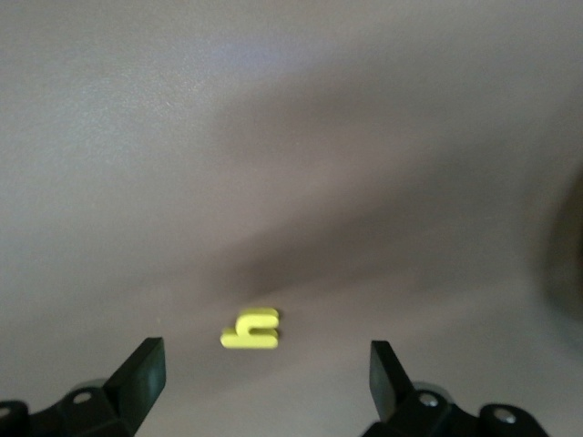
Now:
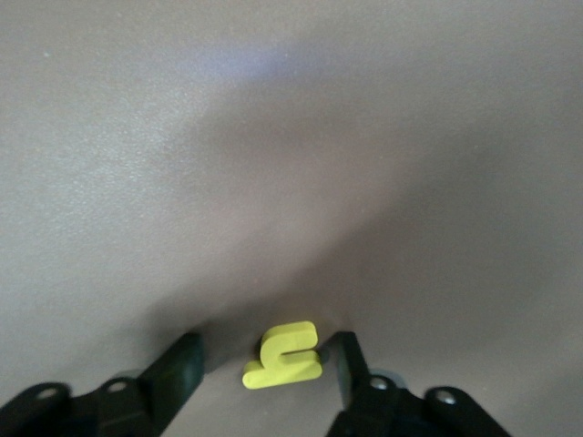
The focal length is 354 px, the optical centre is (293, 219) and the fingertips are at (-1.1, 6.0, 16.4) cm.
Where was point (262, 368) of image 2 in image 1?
[236, 334]
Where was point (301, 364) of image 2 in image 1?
[264, 337]
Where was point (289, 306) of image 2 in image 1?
[261, 292]
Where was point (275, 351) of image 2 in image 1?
[246, 325]
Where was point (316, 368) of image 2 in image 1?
[274, 341]
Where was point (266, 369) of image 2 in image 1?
[238, 336]
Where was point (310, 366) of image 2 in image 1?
[270, 339]
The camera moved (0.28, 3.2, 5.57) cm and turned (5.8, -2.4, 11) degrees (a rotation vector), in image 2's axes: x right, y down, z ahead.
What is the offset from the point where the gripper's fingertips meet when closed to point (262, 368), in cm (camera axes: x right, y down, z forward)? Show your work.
In image 1: (236, 334)
Lens distortion: small
With the camera's turn undone = (236, 334) rotated by (-5.8, 2.4, -11) degrees = (276, 382)
Disparity in x = 276 - 262 = 14 px
Pixels from centre = 276 - 293 = -17 px
Depth = (focal length · move right - pixels from centre · move ahead) / disparity = (354 · 0.28 - (-17) · 5.57) / 14 = (99.12 - (-94.69)) / 14 = 193.81 / 14 = 13.8 cm
Right of the camera = (x - centre x) · depth / focal length = (262 - 293) · 13.8 / 354 = -1.2 cm
Down from the camera = (y - centre y) · depth / focal length = (368 - 219) · 13.8 / 354 = 5.8 cm
From the fingertips = (right, down, depth) - fingertips = (-1.2, 5.8, 13.8) - (-1.1, 6.0, 16.4) = (-0.1, -0.2, -2.6) cm
Would the fingertips close on that exact spot? yes
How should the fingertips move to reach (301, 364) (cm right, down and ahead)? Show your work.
In image 1: (264, 337)
Lens distortion: small
With the camera's turn undone = (264, 337) rotated by (-5.8, 2.4, -11) degrees = (305, 380)
Disparity in y = 380 - 364 = 16 px
Pixels from centre = 380 - 219 = 161 px
Depth = (focal length · move down - pixels from centre · move ahead) / disparity = (354 · 3.2 - 161 · 5.57) / 16 = (1132.8 - 896.77) / 16 = 236.03 / 16 = 14.8 cm
Right of the camera = (x - centre x) · depth / focal length = (301 - 293) · 14.8 / 354 = 0.3 cm
Down from the camera = (y - centre y) · depth / focal length = (364 - 219) · 14.8 / 354 = 6.1 cm
From the fingertips = (right, down, depth) - fingertips = (0.3, 6.1, 14.8) - (-1.1, 6.0, 16.4) = (1.4, 0.1, -1.6) cm
Would the fingertips close on that exact spot? yes
